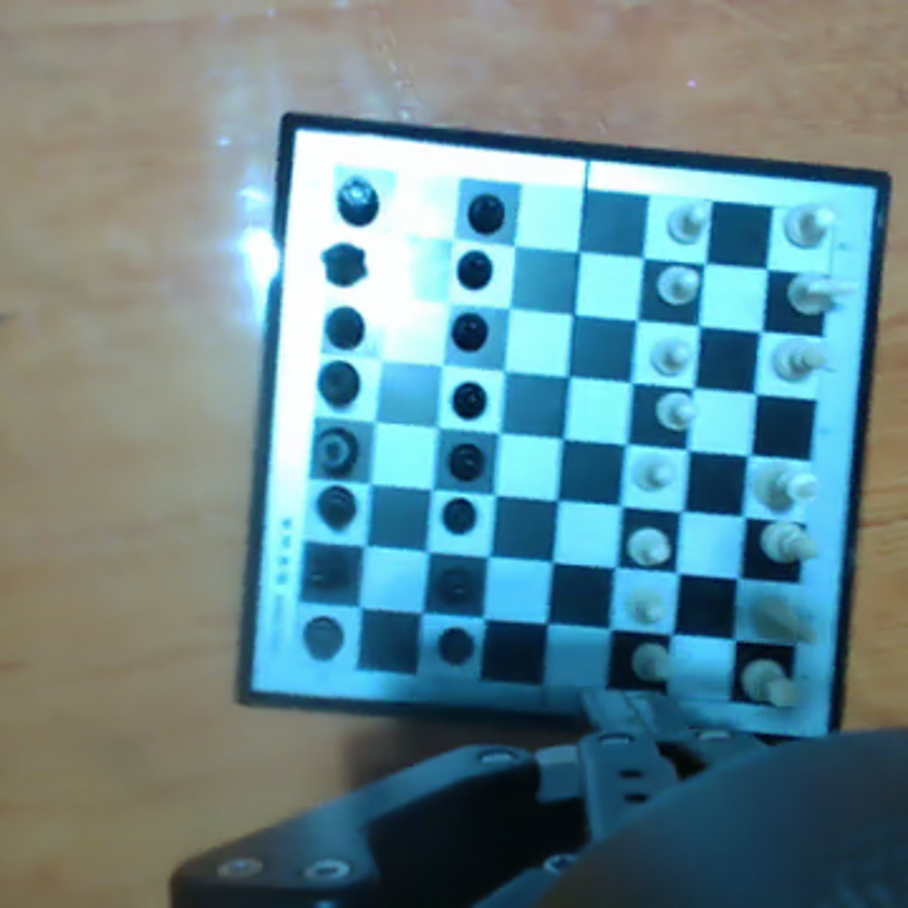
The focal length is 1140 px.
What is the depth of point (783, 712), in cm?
42.1
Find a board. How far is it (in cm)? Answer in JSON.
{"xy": [467, 382], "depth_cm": 40.9}
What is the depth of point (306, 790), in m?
0.426
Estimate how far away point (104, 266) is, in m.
0.418
